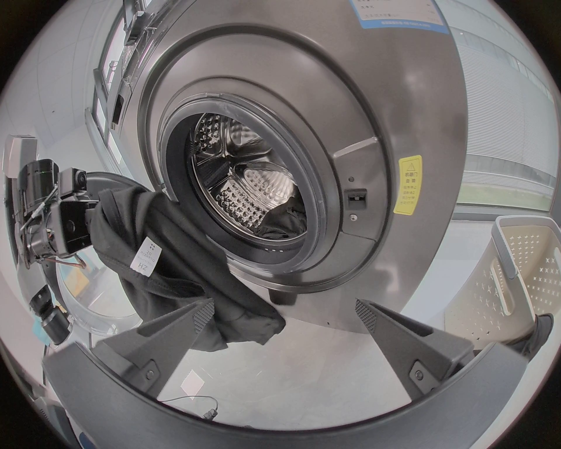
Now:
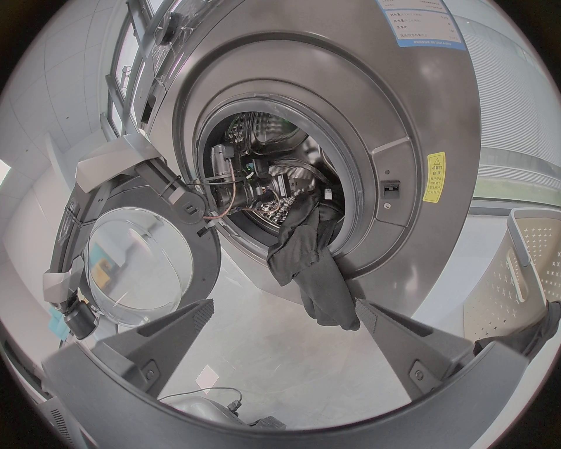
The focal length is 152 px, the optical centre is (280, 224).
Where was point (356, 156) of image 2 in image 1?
[315, 161]
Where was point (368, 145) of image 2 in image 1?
[328, 148]
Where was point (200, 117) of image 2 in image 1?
[162, 119]
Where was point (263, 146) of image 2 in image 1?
[239, 148]
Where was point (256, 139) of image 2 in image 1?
[231, 141]
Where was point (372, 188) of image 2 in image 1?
[336, 197]
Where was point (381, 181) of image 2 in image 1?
[344, 190]
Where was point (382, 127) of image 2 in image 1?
[344, 126]
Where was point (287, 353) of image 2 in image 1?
[263, 362]
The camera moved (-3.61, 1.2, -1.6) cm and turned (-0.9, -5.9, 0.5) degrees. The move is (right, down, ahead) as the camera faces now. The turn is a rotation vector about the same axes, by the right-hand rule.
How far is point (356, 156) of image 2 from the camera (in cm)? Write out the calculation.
Match in image 1: (315, 161)
Lens distortion: too large to triangulate
Depth ≈ 14.6 cm
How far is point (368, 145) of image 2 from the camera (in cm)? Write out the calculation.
Match in image 1: (328, 148)
Lens distortion: too large to triangulate
Depth ≈ 13.2 cm
